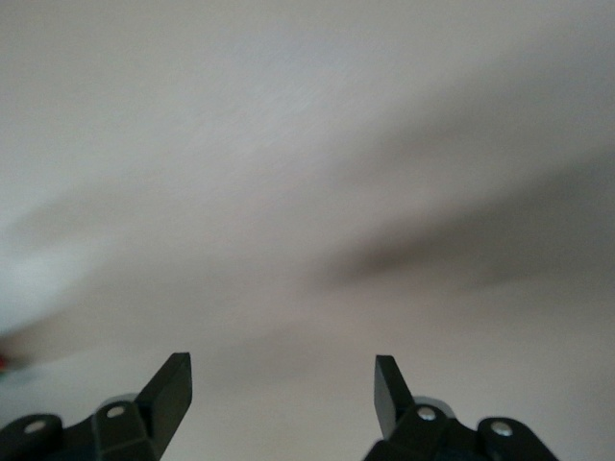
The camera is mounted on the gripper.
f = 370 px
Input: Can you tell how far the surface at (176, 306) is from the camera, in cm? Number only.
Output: 29.9
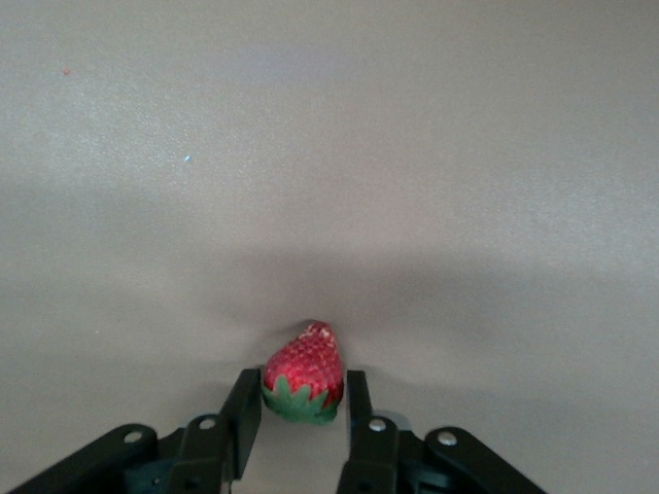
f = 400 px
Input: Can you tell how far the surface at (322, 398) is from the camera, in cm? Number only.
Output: 14.0
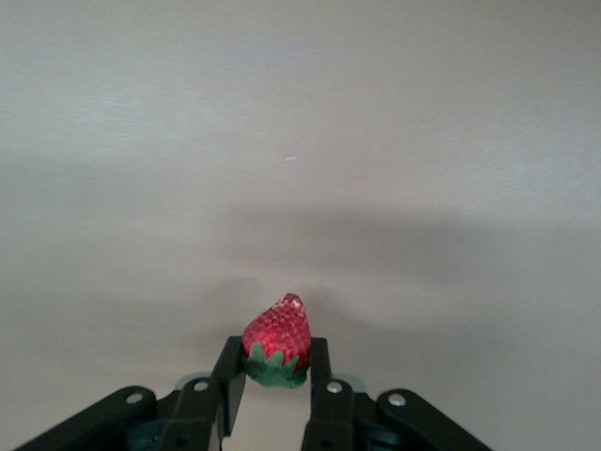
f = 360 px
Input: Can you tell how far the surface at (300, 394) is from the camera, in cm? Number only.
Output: 20.7
